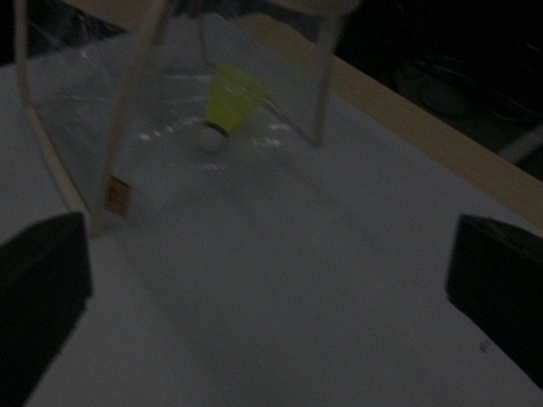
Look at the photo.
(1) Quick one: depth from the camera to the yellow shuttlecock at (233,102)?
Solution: about 361 millimetres
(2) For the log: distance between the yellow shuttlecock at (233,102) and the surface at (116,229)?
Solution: about 165 millimetres
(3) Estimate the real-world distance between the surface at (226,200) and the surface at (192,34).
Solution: about 279 millimetres
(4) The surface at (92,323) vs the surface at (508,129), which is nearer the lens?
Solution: the surface at (92,323)
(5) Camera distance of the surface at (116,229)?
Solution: about 299 millimetres
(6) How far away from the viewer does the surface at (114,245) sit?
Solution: about 290 millimetres
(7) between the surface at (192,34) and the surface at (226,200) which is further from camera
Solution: the surface at (192,34)
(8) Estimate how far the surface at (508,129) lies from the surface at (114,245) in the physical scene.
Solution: about 1640 millimetres
